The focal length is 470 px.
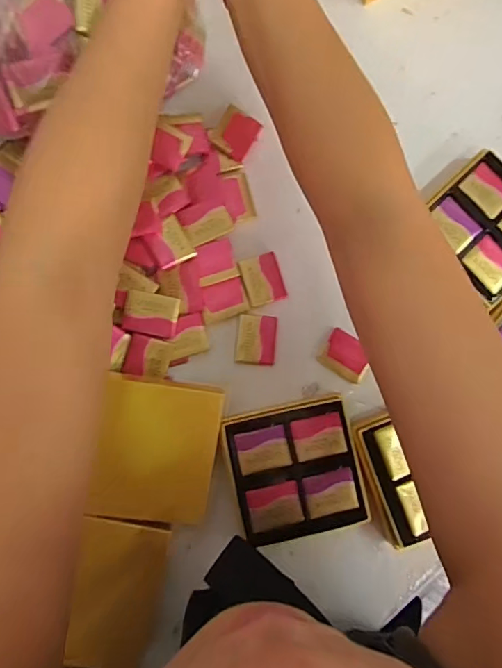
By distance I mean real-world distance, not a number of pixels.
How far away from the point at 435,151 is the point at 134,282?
0.285m

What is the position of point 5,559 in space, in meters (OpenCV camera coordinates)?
(-0.103, 0.095, 0.197)

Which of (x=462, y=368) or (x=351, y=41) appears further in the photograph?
(x=351, y=41)

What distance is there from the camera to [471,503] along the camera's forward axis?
0.217m

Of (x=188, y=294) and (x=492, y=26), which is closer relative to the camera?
(x=188, y=294)

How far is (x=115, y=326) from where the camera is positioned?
1.174 ft

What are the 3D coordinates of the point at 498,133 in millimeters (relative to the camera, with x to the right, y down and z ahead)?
(220, -178, 416)

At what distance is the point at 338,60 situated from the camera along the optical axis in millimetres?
284

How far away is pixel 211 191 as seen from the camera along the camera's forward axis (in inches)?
15.08

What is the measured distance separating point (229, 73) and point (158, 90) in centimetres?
12.3

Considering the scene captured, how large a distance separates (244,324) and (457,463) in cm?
19.9

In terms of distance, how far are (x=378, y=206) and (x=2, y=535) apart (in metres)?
0.250

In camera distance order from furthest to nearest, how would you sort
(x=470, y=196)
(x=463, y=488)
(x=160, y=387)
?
(x=470, y=196)
(x=160, y=387)
(x=463, y=488)

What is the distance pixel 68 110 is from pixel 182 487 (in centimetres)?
25.8

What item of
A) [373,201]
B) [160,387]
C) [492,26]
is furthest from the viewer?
[492,26]

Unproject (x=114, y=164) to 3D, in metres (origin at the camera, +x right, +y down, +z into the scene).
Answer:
(-0.081, -0.101, 0.280)

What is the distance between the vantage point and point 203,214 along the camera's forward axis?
1.243ft

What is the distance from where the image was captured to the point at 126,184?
0.290 m

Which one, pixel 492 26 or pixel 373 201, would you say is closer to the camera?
pixel 373 201

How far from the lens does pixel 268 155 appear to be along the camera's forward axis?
391 millimetres

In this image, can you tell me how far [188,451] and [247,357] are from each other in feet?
0.286

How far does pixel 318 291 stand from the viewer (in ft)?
1.281

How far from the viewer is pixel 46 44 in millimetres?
322
